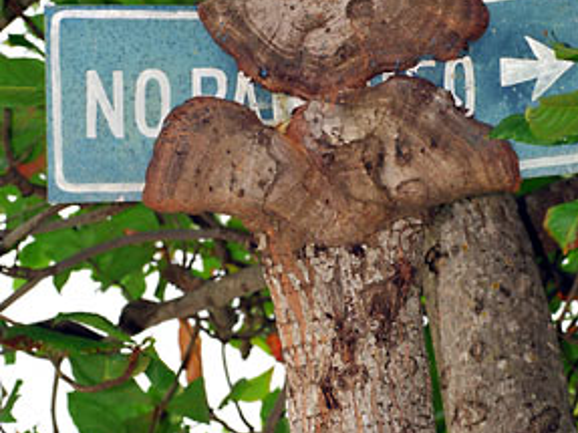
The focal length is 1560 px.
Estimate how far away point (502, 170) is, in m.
1.582
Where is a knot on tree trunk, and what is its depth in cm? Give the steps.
Location: (329, 162)
Edge pixels: (148, 174), (514, 154)
Span in pixels = √((514 − 148)² + (174 − 154)²) = 367 px
Physical span ≈ 37.0 cm
Depth = focal length × physical span / span in pixels = 1560 × 37.0 / 367 = 157.3 cm
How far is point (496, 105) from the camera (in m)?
1.609
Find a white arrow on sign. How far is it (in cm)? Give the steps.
Location: (534, 67)
Edge pixels: (500, 71), (572, 63)
Span in pixels = √((572 − 500)² + (71 − 63)²) = 72 px
Physical span ≈ 7.6 cm
Depth = focal length × physical span / span in pixels = 1560 × 7.6 / 72 = 164.7 cm
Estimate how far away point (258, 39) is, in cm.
159.8
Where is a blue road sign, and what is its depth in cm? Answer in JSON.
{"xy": [184, 65], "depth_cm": 164.4}
